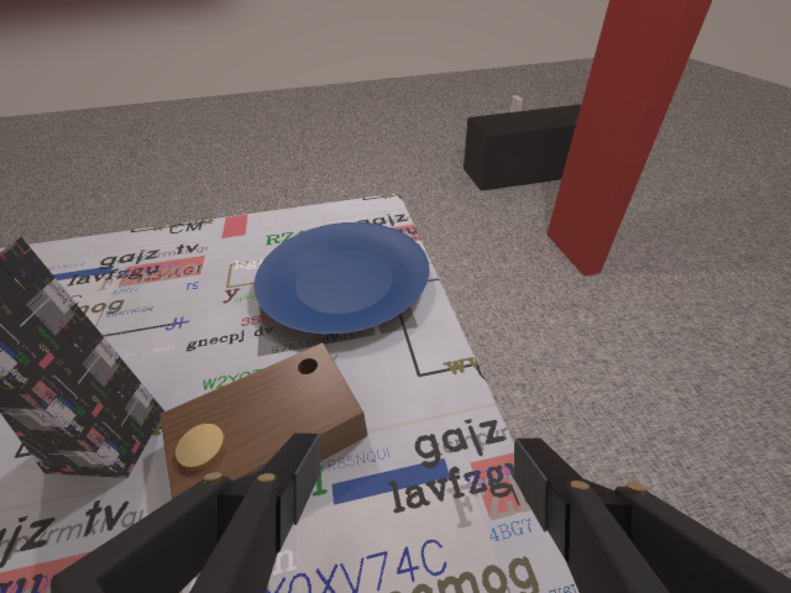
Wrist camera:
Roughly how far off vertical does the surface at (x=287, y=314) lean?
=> approx. 69°
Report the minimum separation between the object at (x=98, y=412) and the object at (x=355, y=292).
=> approx. 12.0cm
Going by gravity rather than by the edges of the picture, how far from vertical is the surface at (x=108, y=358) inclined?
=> approx. 0°
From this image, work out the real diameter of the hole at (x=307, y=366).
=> approx. 1.7cm
